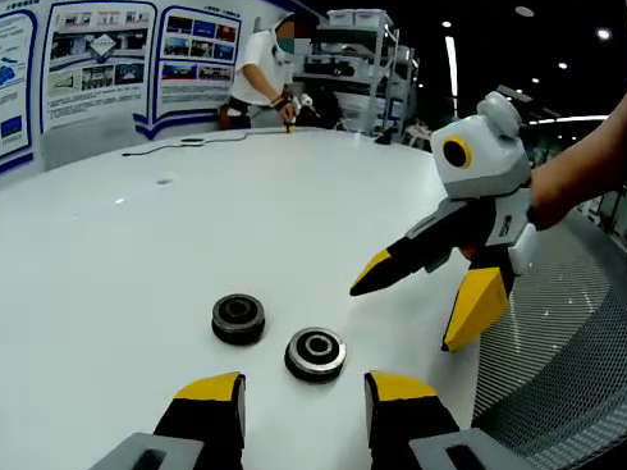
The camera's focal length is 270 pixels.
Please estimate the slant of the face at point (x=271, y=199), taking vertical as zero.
90°

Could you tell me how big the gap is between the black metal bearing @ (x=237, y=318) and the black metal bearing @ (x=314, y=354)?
2.8 cm

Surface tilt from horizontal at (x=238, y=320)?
7°

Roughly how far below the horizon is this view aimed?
28°

